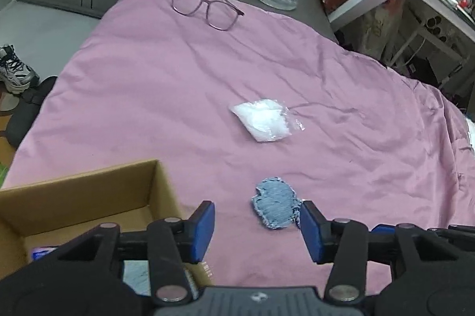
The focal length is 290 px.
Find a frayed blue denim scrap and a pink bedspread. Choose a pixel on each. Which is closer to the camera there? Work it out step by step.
Frayed blue denim scrap: pixel (275, 207), depth ≈ 32.1 cm
Pink bedspread: pixel (340, 71), depth ≈ 55.3 cm
Depths: 32.1 < 55.3
Closer to the camera: frayed blue denim scrap
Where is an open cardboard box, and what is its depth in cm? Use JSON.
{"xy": [75, 190], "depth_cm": 19.6}
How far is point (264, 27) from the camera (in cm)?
55.0
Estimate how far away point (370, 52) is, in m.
0.981
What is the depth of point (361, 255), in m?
0.078
